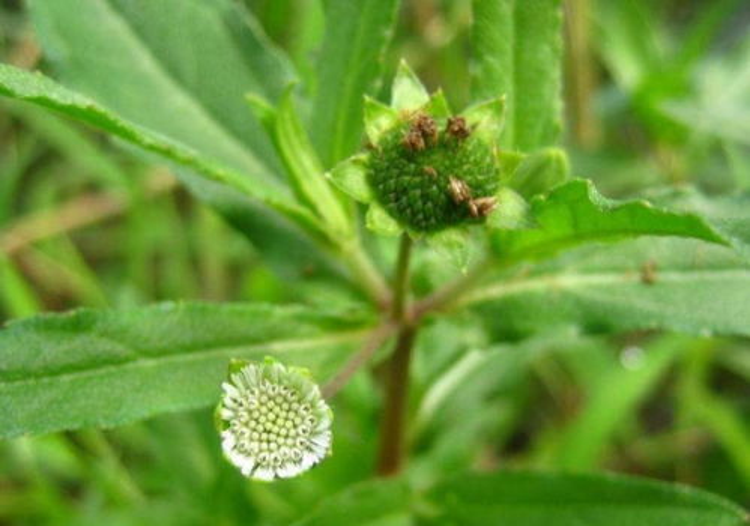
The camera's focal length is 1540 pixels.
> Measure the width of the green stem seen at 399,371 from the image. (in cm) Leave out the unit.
0.2
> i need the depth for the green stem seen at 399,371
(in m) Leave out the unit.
0.130
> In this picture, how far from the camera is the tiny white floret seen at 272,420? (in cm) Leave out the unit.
10.8
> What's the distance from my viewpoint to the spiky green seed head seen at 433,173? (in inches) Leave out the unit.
4.3
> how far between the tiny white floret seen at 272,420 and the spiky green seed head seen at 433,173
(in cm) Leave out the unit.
2.1
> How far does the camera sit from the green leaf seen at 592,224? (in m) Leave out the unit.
0.112
